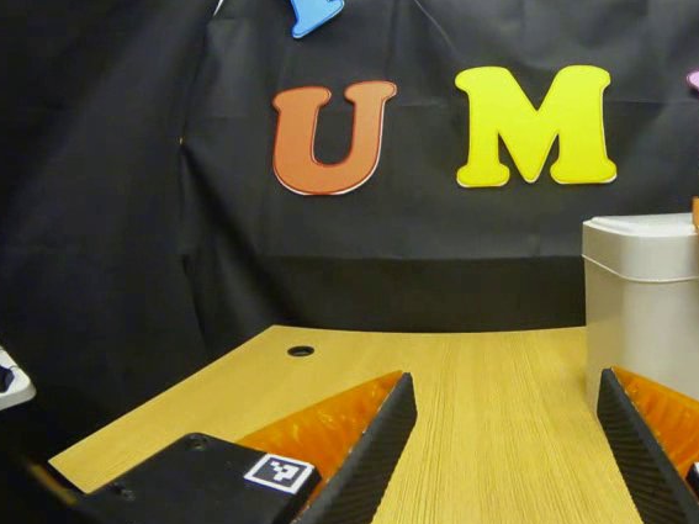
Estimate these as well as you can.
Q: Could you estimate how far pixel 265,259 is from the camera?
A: 34.5 in.
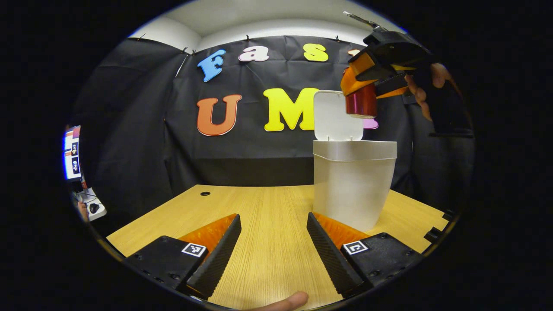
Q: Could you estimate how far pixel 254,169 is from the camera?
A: 28.3 in.
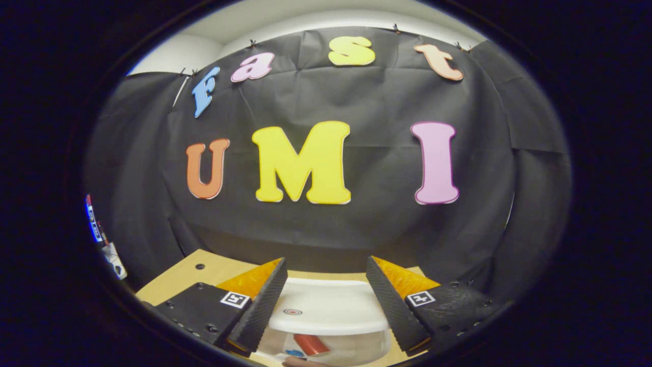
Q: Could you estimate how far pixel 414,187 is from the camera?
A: 18.2 in.
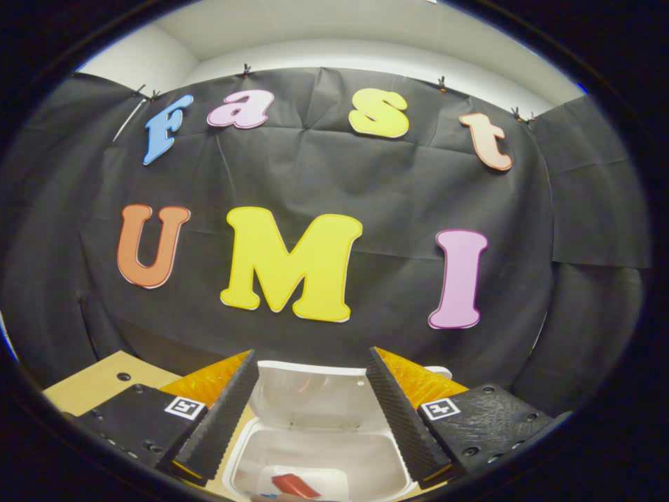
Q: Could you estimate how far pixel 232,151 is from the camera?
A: 21.8 in.
